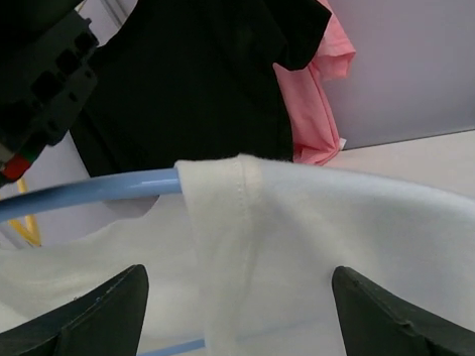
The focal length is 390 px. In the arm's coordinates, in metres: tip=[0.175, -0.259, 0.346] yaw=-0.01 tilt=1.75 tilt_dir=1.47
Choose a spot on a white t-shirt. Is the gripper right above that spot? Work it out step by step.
White t-shirt: pixel (241, 253)
Spot straight below the gripper: (243, 278)
Offset right in the image ≈ 0.002 m
Offset up in the image ≈ 0.008 m
Image right, in the arm's axes = (cos(yaw), sin(yaw)) = (cos(-0.01), sin(-0.01)) = (1.000, -0.010)
Image up, in the arm's axes = (-sin(yaw), cos(yaw)) = (0.010, 1.000)
Move = offset right × image right + offset up × image up = 0.002 × (1.000, -0.010) + 0.008 × (0.010, 1.000) = (0.002, 0.008) m
Target = tip + move = (0.175, -0.259) + (0.002, 0.008) = (0.177, -0.251) m
Distance to move = √(0.002² + 0.008²) = 0.008 m
Lined up (within 0.02 m)? 0.008 < 0.02, so yes
